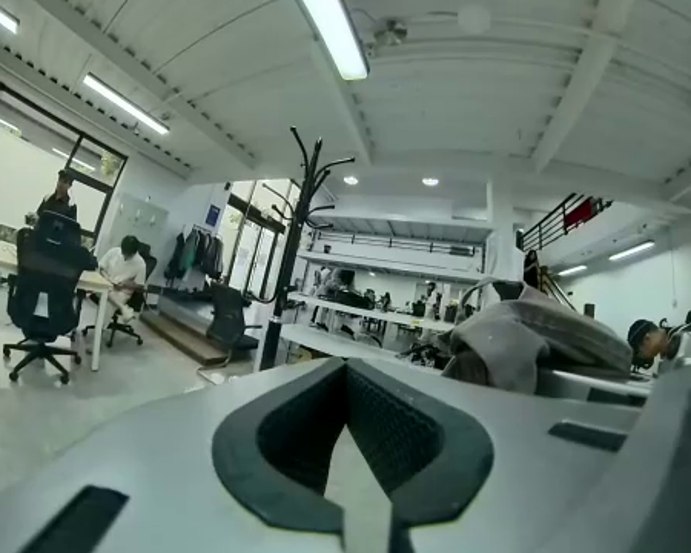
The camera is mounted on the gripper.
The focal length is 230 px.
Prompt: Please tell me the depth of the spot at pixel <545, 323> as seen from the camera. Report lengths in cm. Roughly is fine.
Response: 11

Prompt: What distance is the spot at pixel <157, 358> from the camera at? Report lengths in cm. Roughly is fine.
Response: 200

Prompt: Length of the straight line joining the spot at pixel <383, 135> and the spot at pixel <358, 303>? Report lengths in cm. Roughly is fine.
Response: 181

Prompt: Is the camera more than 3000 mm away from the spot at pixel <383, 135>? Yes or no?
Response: No

